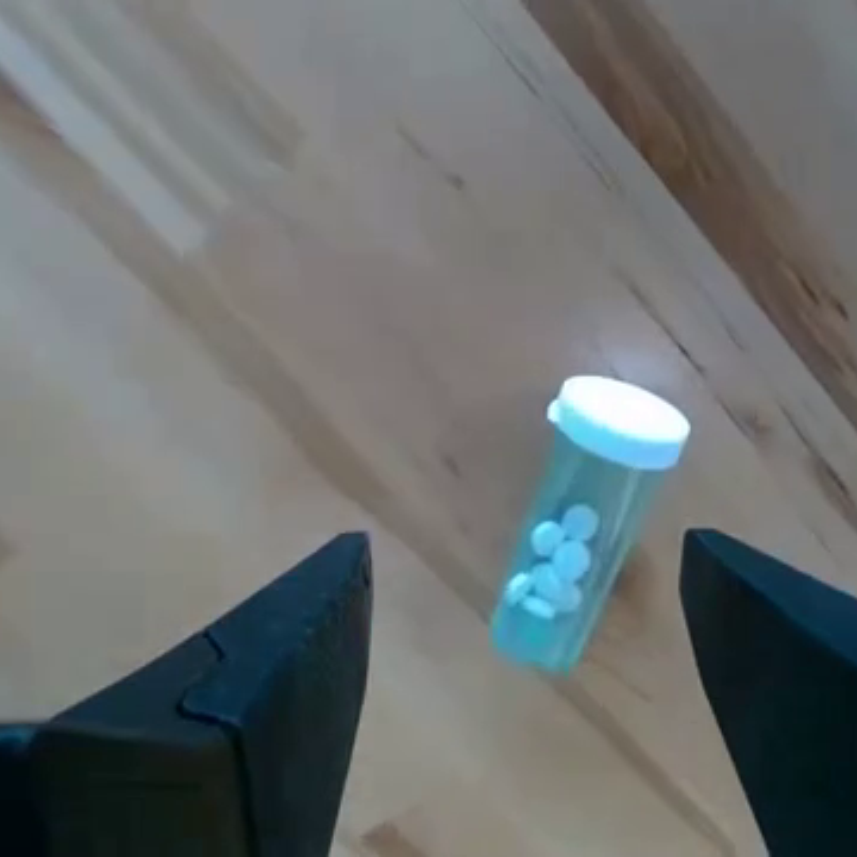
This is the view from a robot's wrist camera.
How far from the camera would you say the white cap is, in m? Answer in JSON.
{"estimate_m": 0.152}
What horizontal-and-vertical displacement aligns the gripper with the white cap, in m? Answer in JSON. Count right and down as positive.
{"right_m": 0.018, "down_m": -0.005}
